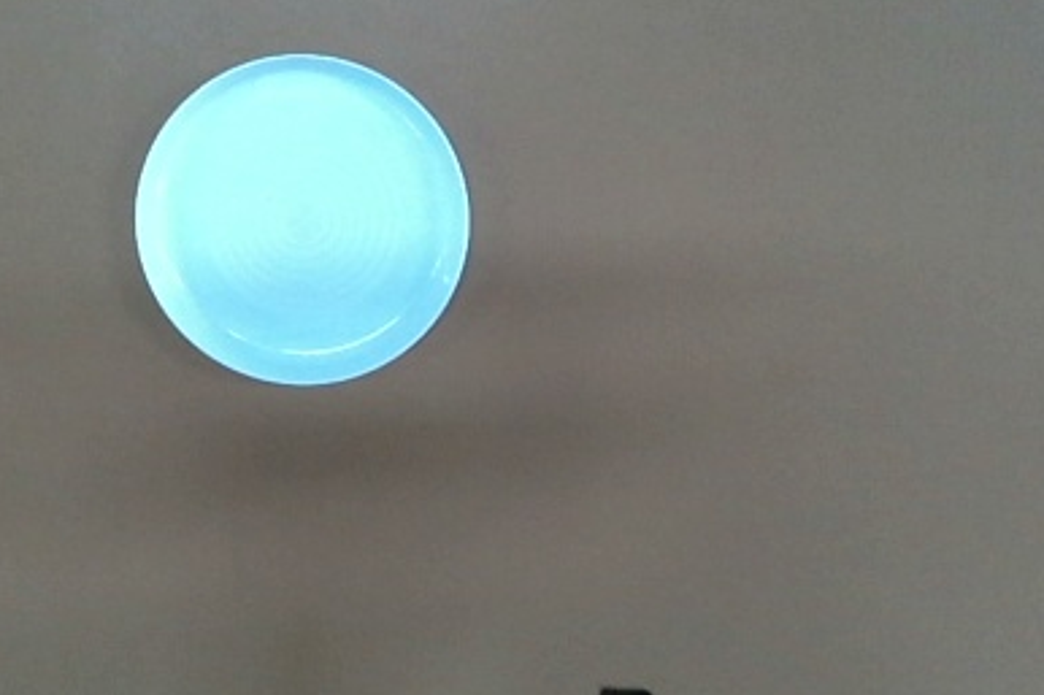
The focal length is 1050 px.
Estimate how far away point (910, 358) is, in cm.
62.9
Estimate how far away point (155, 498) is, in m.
0.639
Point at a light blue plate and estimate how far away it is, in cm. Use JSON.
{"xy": [298, 206], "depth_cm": 59.1}
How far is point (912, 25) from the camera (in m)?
0.579
